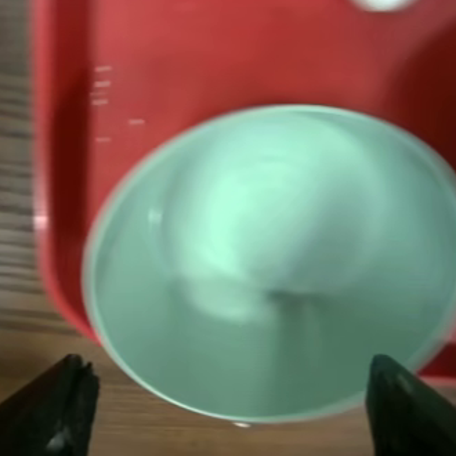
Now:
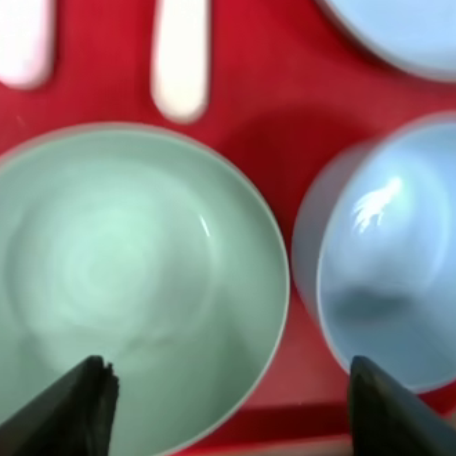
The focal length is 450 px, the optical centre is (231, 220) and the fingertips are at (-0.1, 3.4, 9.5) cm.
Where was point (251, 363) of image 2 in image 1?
[414, 326]
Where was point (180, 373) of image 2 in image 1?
[322, 327]
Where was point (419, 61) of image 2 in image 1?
out of view
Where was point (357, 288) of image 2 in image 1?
out of view
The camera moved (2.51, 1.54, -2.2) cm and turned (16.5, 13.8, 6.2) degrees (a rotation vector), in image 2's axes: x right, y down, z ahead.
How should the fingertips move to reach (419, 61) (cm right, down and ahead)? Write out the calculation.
Match in image 1: out of view, so can't triangulate
Estimated depth ≈ 20.4 cm
Right of the camera = (x - centre x) * depth / focal length = (419 - 231) * 20.4 / 450 = 8.5 cm
Down from the camera = (y - centre y) * depth / focal length = (61 - 220) * 20.4 / 450 = -7.2 cm
From the fingertips = (right, down, depth) - fingertips = (8.5, -7.2, 20.4) - (-0.1, 3.4, 9.5) = (8.6, -10.6, 10.9) cm
Would closing now pinch that exact spot? no
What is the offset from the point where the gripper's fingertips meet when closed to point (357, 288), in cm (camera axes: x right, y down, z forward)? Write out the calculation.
Match in image 1: out of view, so can't triangulate
Estimated depth ≈ 22.6 cm
Right of the camera = (x - centre x) * depth / focal length = (357 - 231) * 22.6 / 450 = 6.3 cm
Down from the camera = (y - centre y) * depth / focal length = (288 - 220) * 22.6 / 450 = 3.4 cm
From the fingertips = (right, down, depth) - fingertips = (6.3, 3.4, 22.6) - (-0.1, 3.4, 9.5) = (6.4, 0.0, 13.1) cm
Would closing now pinch that exact spot? no
